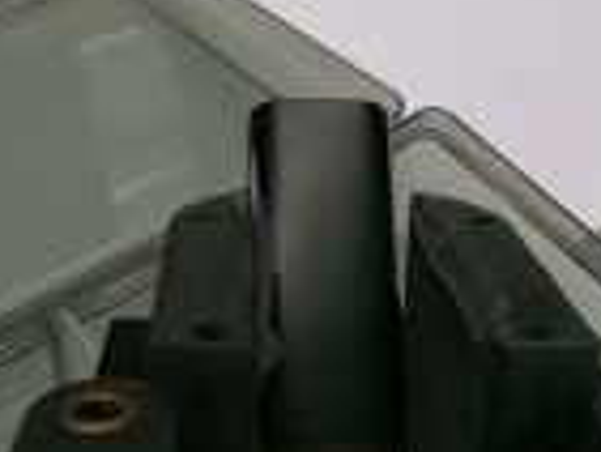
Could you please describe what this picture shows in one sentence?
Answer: A smooth black object with rounded corners stands upright between two dark gripper jaws, with clear plastic container parts behind it.
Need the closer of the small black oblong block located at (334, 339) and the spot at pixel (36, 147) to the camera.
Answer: The small black oblong block located at (334, 339).
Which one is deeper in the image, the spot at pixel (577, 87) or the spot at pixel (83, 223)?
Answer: The spot at pixel (577, 87).
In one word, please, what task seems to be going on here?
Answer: Grasping
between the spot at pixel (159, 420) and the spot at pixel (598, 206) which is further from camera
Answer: The spot at pixel (598, 206).
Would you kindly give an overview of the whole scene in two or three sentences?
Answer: Two dark jaws with small holes in them sit on either side of an upright, glossy black object with rounded top corners. Behind them are translucent plastic panels with raised rims, resting on a pale surface. A dark rounded part with a brass-coloured ring is visible at the lower left.
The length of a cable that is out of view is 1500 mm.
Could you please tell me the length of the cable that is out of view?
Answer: The cable is 1500 mm long.
